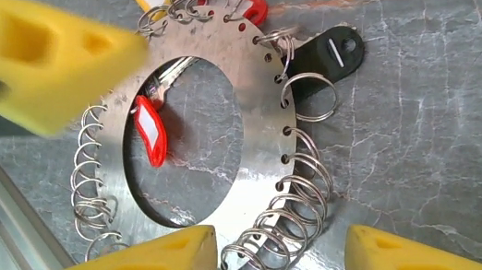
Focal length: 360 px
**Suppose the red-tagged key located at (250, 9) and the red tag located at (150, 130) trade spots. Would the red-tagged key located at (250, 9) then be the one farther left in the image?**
yes

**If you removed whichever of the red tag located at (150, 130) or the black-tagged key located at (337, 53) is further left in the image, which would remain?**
the black-tagged key

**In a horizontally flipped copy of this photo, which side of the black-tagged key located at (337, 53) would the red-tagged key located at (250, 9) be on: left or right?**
right

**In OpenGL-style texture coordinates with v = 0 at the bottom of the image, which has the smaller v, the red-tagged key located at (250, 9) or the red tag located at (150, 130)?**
the red tag

